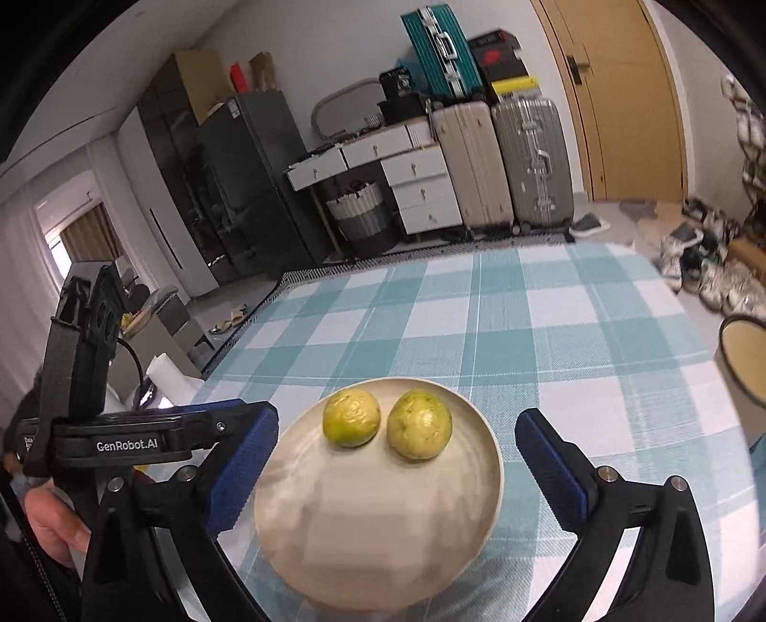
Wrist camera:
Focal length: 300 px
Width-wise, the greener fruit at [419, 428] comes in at 4.7cm.
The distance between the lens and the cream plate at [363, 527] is 18.1cm.
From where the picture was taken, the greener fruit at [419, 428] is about 19.2cm away.
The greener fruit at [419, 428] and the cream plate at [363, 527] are 8.9cm apart.
